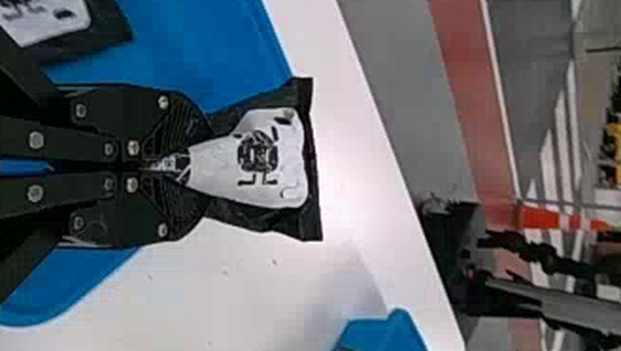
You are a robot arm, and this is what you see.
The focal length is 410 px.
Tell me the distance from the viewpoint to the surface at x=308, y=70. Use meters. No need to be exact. 0.45
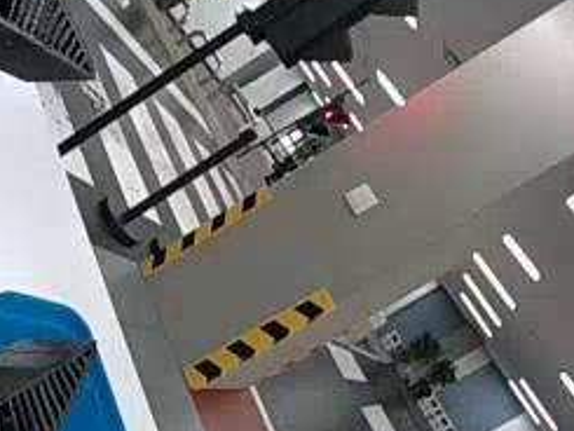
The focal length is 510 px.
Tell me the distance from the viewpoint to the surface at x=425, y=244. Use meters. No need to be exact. 2.31
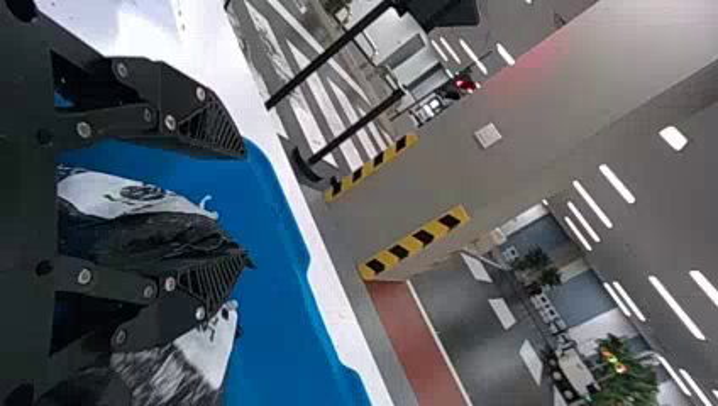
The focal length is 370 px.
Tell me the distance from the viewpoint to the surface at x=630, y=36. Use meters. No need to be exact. 2.02
